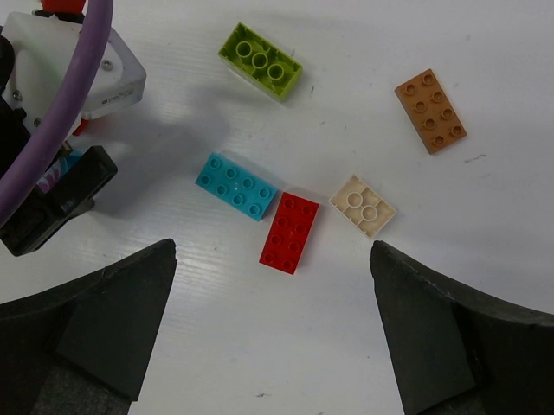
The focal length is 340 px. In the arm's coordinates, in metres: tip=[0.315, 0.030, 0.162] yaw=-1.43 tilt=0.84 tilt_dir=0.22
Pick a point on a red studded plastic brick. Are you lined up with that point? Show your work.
Red studded plastic brick: pixel (295, 215)
Going straight down, the gripper lands at: (293, 222)
Gap right in the image ≈ 0.002 m
Gap up in the image ≈ 0.006 m
Image right, in the arm's axes = (cos(yaw), sin(yaw)) = (cos(-1.43), sin(-1.43)) = (0.140, -0.990)
Image up, in the arm's axes = (-sin(yaw), cos(yaw)) = (0.990, 0.140)
Move = gap right * image right + gap up * image up = 0.002 * (0.140, -0.990) + 0.006 * (0.990, 0.140) = (0.006, -0.001) m
New position = tip + move = (0.315, 0.030) + (0.006, -0.001) = (0.321, 0.029) m
Distance to move = sqrt(0.006^2 + (-0.001)^2) = 0.006 m
Lined up (within 0.02 m)? 0.006 < 0.02, so yes
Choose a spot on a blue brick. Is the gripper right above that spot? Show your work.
Blue brick: pixel (222, 177)
Going straight down, the gripper lands at: (293, 222)
Gap right in the image ≈ -0.059 m
Gap up in the image ≈ 0.038 m
Image right, in the arm's axes = (cos(yaw), sin(yaw)) = (cos(-1.43), sin(-1.43)) = (0.140, -0.990)
Image up, in the arm's axes = (-sin(yaw), cos(yaw)) = (0.990, 0.140)
Move = gap right * image right + gap up * image up = -0.059 * (0.140, -0.990) + 0.038 * (0.990, 0.140) = (0.029, 0.064) m
New position = tip + move = (0.315, 0.030) + (0.029, 0.064) = (0.344, 0.094) m
Distance to move = sqrt(0.029^2 + 0.064^2) = 0.070 m
Lined up (within 0.02 m)? 0.070 >= 0.02, so no
